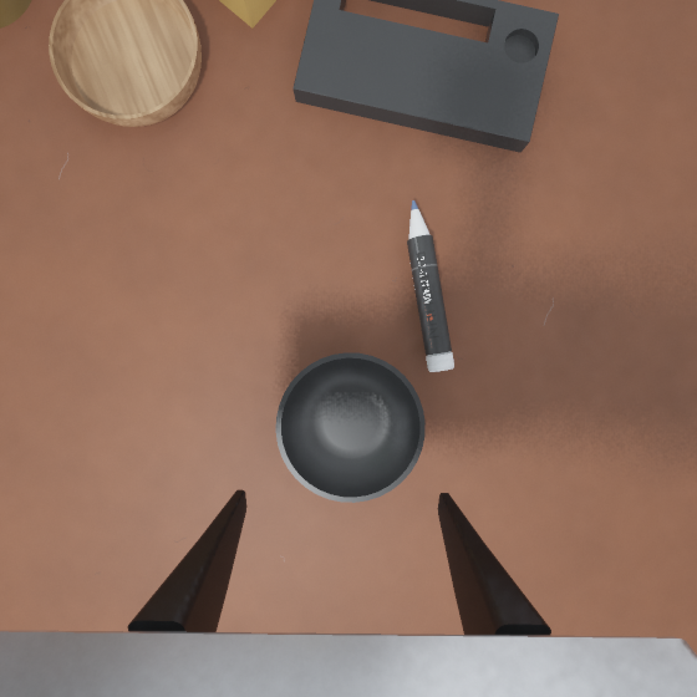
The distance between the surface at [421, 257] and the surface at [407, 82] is 10 cm.
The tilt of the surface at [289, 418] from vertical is 33 degrees.
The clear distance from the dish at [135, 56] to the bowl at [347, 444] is 18 cm.
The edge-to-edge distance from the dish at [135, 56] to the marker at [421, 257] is 15 cm.
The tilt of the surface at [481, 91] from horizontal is 0 degrees.
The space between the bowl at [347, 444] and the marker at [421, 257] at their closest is 2 cm.
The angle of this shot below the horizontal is 89 degrees.
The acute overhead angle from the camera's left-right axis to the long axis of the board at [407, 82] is 13 degrees.
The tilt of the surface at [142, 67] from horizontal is 0 degrees.
